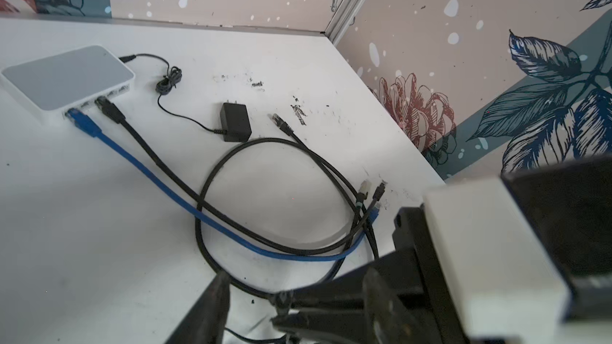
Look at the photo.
Which of the two gets the larger horizontal pixel coordinate, the switch or the free plug?
the free plug
If you number the objects in this photo along a horizontal line so that the switch gets a larger number than the free plug, do you start counting from the left or right?
right
